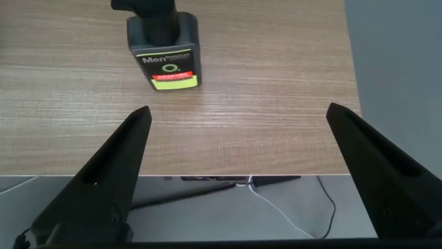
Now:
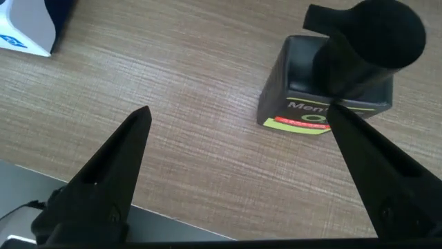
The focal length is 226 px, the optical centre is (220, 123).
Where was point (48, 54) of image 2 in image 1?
out of view
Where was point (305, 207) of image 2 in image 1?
[202, 137]
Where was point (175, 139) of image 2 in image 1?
[95, 118]
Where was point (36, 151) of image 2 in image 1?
out of view
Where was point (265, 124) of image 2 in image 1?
[157, 88]
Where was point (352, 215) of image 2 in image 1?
[235, 133]
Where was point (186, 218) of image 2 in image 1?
hidden
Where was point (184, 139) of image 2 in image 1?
[102, 116]
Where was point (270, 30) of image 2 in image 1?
hidden
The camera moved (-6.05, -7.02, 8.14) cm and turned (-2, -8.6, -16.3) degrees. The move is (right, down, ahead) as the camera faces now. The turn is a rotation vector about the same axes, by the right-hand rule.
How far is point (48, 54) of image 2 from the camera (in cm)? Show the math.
Same point in image 1: out of view, so can't triangulate
Estimated depth: about 22.9 cm
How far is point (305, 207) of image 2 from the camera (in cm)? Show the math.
Same point in image 1: (202, 137)
Lens distortion: small
Corrected for the turn = (202, 137) rotated by (2, 8.6, 16.3) degrees = (233, 128)
Disparity in y = 128 - 207 = -79 px
Pixels from centre = 128 - 123 = 5 px
Depth = (focal length * move down - pixels from centre * move ahead) / disparity = (226 * (-7.02) - 5 * 8.14) / (-79) = (-1586.52 - 40.7) / (-79) = -1627.22 / (-79) = 20.6 cm
